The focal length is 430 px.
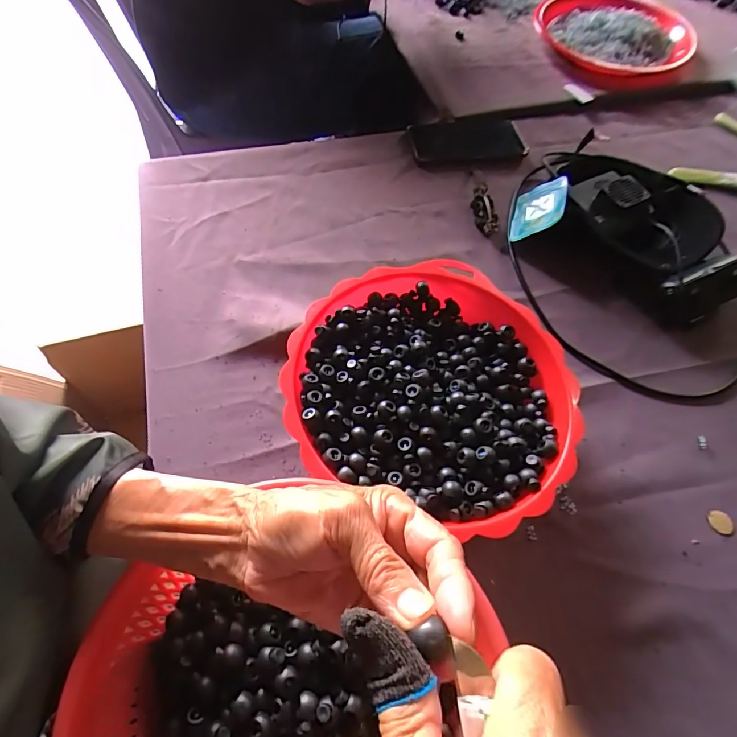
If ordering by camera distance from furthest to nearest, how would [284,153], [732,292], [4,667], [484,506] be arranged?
[284,153] → [732,292] → [484,506] → [4,667]

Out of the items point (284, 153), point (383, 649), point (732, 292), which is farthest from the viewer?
point (284, 153)

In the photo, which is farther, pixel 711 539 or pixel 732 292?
pixel 732 292

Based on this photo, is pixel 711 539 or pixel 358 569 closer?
pixel 358 569

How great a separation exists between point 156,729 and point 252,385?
271 mm

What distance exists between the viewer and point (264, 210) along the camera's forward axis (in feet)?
1.786

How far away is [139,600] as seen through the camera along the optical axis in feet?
0.914

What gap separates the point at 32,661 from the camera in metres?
0.225

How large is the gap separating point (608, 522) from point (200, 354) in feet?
1.370

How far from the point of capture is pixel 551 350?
0.416 meters

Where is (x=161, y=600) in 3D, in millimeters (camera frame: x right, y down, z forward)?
(-147, 162, 297)

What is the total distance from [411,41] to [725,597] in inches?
33.55

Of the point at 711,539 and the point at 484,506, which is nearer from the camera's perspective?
the point at 484,506

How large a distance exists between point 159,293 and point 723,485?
0.597 m

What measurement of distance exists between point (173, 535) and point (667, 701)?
38.8 centimetres

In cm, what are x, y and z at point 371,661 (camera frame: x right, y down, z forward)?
(0.0, 10.0, 15.3)

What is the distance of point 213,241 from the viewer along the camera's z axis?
1.704 ft

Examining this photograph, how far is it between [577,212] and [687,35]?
0.484 m

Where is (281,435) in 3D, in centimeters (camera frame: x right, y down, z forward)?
(-8.8, 6.4, 41.9)

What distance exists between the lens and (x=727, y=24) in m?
0.879

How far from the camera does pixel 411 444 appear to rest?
368 millimetres

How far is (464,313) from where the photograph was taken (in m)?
0.448

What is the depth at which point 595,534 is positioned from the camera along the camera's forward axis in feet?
1.359
